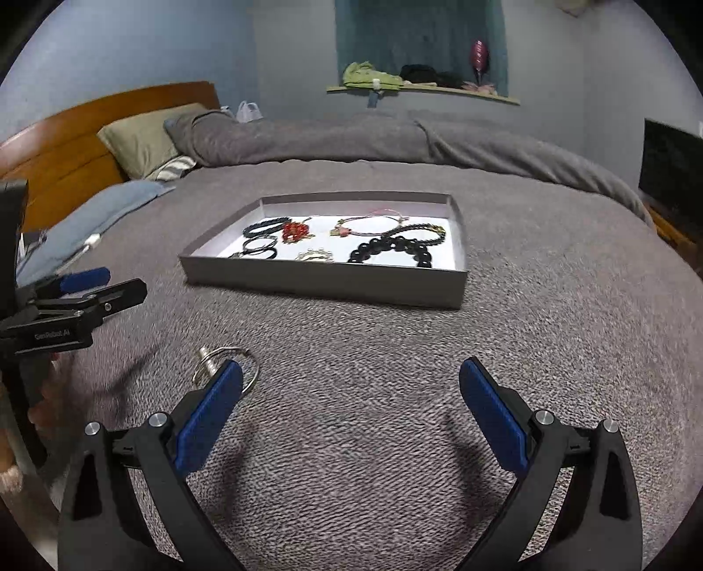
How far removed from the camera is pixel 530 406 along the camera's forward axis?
116 millimetres

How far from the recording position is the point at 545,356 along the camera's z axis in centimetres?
14.4

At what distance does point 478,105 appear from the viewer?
1624mm

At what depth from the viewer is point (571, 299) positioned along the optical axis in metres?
0.187

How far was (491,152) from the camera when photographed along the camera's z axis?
58.6 centimetres

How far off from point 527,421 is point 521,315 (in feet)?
0.479

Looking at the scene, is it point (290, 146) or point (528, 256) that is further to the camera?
point (290, 146)

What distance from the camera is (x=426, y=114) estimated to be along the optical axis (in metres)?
1.023

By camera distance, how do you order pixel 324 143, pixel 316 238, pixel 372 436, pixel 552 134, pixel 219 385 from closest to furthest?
1. pixel 219 385
2. pixel 372 436
3. pixel 316 238
4. pixel 324 143
5. pixel 552 134

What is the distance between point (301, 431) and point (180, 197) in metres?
0.735

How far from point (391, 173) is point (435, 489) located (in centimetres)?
59.9

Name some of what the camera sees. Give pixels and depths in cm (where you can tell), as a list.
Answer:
- grey tray (325, 281): 21.7 cm
- silver bangle (208, 358)

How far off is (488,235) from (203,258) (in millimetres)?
326

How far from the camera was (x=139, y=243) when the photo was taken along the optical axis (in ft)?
1.298

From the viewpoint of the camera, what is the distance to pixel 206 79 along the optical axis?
1.292 metres

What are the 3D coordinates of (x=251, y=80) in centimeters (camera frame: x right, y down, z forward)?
(-84.4, -182.4, 173.9)

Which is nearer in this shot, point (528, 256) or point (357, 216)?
point (528, 256)

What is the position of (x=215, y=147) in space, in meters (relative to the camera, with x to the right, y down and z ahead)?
(-0.532, -0.561, 0.882)
